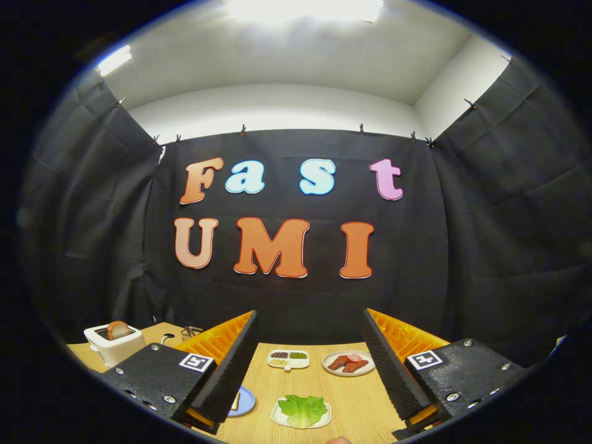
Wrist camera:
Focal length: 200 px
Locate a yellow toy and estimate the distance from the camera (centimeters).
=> There isn't a yellow toy in this view.
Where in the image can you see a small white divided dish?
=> [288, 359]
